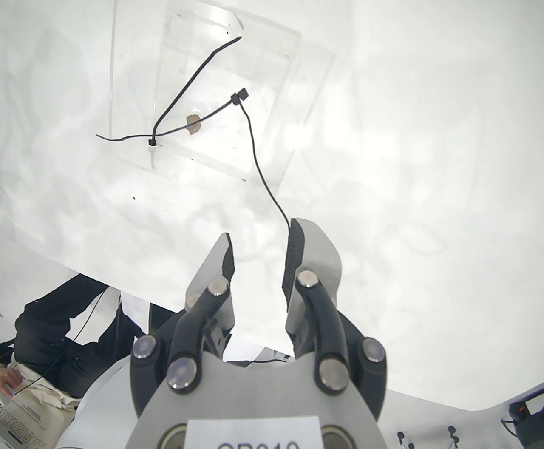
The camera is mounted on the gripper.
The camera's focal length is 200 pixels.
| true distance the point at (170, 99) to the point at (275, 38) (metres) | 0.086 |
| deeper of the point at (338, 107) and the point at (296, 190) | point at (296, 190) |
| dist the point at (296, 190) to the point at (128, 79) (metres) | 0.155 |
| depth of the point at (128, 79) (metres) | 0.144 |
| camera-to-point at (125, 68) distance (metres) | 0.140 |
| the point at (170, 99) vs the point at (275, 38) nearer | point at (275, 38) |
